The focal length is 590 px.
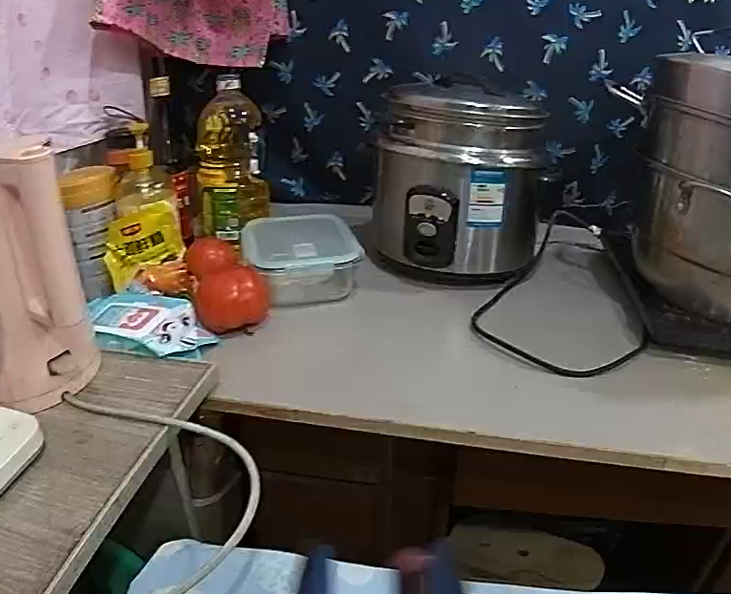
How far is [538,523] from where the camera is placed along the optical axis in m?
0.96

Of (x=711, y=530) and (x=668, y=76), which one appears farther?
(x=711, y=530)

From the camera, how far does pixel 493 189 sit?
0.74m

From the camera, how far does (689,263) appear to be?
2.105ft

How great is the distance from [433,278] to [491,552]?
489mm

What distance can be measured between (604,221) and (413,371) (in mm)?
628

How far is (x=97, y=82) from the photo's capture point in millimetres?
855

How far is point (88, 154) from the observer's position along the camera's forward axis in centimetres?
87.9

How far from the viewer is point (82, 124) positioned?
0.85 metres

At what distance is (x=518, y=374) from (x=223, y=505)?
46.6 cm

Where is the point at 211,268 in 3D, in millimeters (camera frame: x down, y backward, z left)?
(-38, -702, 187)

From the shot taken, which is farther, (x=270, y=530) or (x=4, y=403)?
(x=270, y=530)

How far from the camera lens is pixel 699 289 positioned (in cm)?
64.4

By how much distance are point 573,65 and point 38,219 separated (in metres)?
0.83

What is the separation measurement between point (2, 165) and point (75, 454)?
9.70 inches

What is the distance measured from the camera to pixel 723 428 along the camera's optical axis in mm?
523

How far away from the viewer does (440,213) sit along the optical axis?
0.74 meters

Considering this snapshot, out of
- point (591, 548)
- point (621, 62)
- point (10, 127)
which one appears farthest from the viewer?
point (591, 548)

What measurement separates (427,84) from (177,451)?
580 millimetres

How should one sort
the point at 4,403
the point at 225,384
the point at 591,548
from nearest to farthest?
the point at 4,403, the point at 225,384, the point at 591,548

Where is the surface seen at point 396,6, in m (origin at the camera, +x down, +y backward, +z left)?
(-0.500, -0.915, -0.048)

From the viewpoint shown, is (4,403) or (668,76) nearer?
(4,403)

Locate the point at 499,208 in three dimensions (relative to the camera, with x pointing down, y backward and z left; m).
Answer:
(-0.119, -0.751, -0.172)
